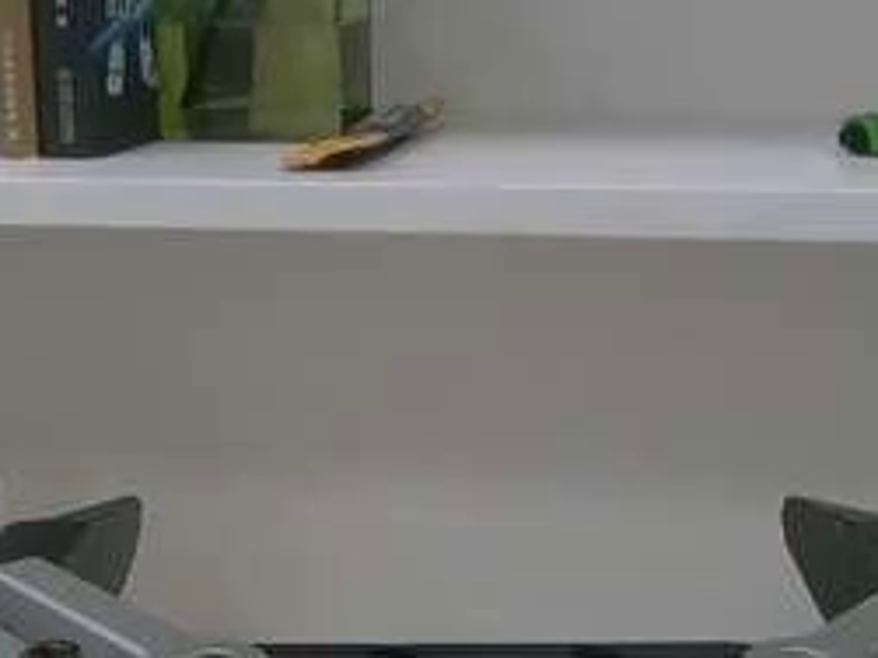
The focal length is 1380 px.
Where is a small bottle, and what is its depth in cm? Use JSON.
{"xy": [260, 12], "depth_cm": 60.8}
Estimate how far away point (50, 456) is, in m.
0.811
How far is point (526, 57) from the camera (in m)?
0.714
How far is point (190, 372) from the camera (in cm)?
78.4
